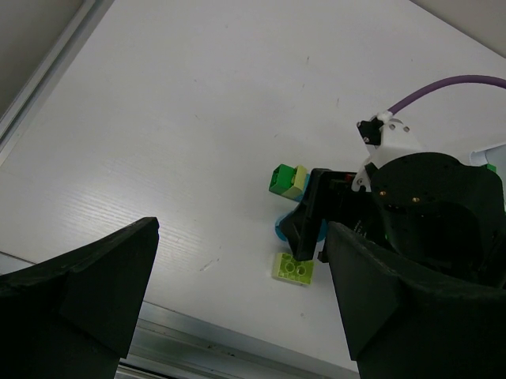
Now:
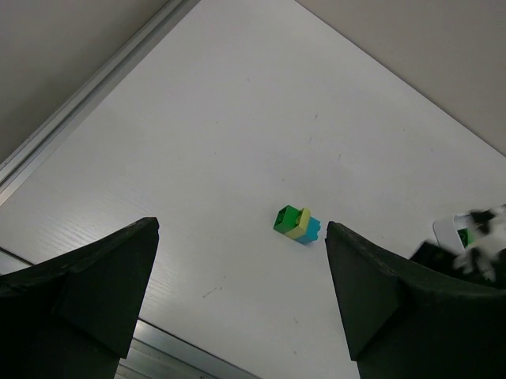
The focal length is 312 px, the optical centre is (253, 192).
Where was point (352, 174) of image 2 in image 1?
[352, 119]
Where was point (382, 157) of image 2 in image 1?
[386, 96]
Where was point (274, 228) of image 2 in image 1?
[270, 190]
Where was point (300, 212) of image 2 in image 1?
[295, 170]
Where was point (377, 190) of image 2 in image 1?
hidden
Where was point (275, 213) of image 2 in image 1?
[269, 174]
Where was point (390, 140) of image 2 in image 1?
[395, 74]
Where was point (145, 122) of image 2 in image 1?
[115, 92]
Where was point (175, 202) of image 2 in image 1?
[160, 176]
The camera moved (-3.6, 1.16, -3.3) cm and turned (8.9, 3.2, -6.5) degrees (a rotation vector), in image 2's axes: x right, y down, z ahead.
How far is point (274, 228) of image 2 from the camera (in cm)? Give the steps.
In image 1: (270, 190)
Lens distortion: small
Corrected for the turn = (270, 190) rotated by (-8.9, -3.2, 6.5) degrees = (250, 240)
Parallax in x = 250 − 274 = -24 px
Pixels from centre = 250 − 253 = -3 px
Depth = (focal length × move right − pixels from centre × move ahead) ÷ parallax = (312 × (-3.6) − (-3) × (-3.3)) ÷ (-24) = (-1123.2 − 9.9) ÷ (-24) = -1133.1 ÷ (-24) = 47.2 cm
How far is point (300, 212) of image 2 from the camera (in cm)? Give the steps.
In image 1: (295, 170)
Lens distortion: small
Corrected for the turn = (295, 170) rotated by (-8.9, -3.2, 6.5) degrees = (277, 222)
Parallax in x = 277 − 300 = -23 px
Pixels from centre = 277 − 253 = 24 px
Depth = (focal length × move right − pixels from centre × move ahead) ÷ parallax = (312 × (-3.6) − 24 × (-3.3)) ÷ (-23) = (-1123.2 − (-79.2)) ÷ (-23) = -1044 ÷ (-23) = 45.4 cm
